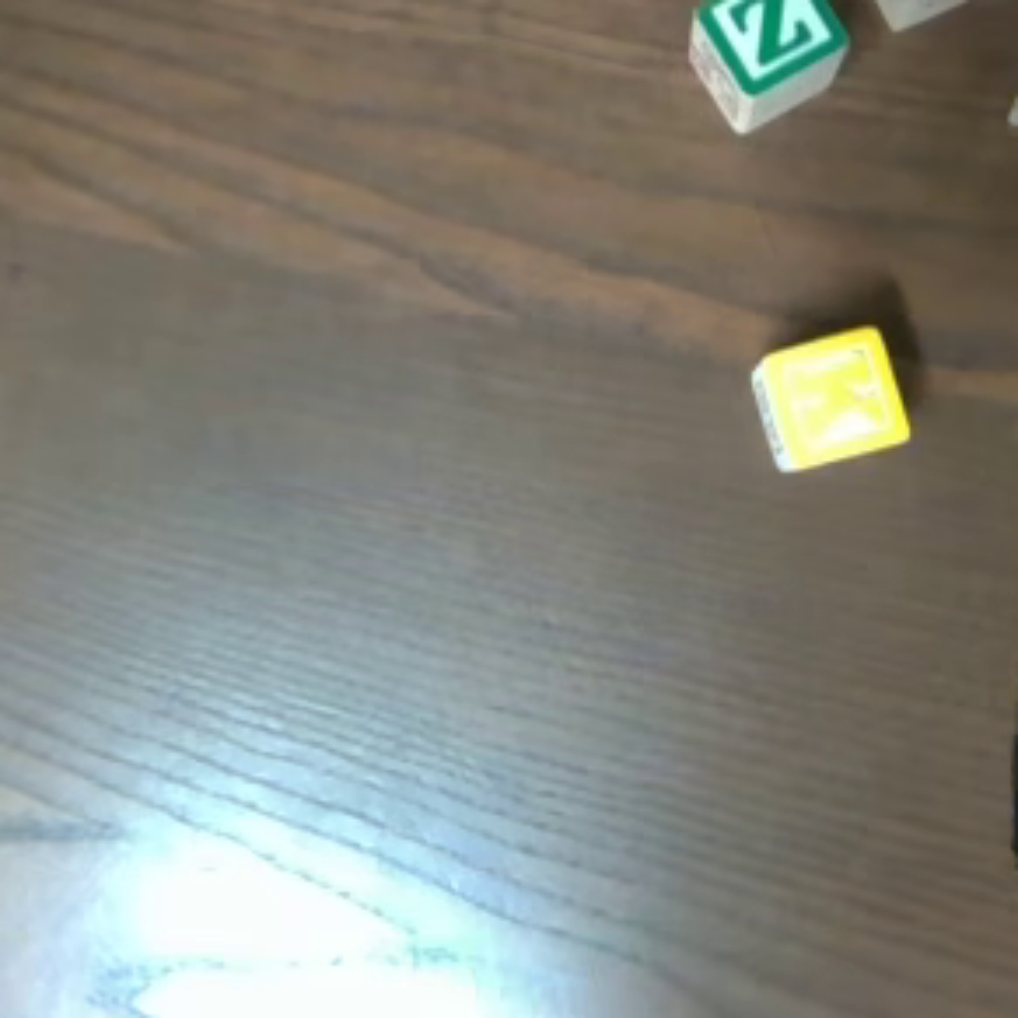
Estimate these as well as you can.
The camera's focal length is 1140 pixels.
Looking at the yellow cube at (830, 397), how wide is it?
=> 1.3 inches
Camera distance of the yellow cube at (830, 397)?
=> 11.3 inches
